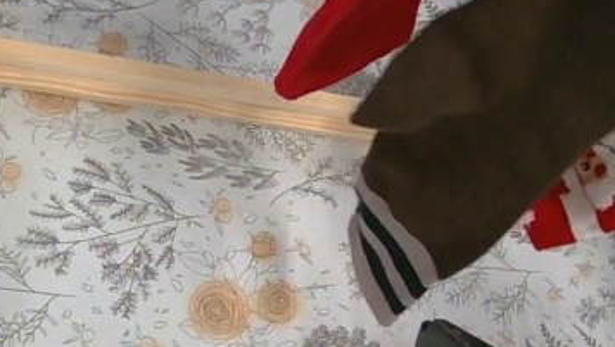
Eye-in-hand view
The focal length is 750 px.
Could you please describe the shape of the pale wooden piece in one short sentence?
It is a long, straight, narrow strip.

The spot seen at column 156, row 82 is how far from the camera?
46.8 cm

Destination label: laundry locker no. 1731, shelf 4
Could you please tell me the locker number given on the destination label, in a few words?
Locker no. 1731

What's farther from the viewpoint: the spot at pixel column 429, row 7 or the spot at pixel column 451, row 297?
the spot at pixel column 429, row 7

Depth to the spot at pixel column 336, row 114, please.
53.2 cm

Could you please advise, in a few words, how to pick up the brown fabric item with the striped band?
Pinch the soft fabric gently.

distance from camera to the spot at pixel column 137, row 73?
45.9 cm

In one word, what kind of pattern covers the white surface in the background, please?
Floral

